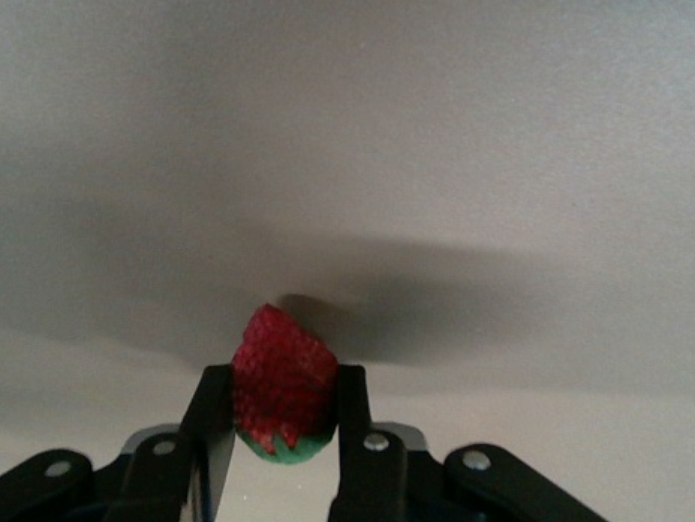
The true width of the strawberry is 2.6 cm.
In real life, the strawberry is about 3.7 cm long.
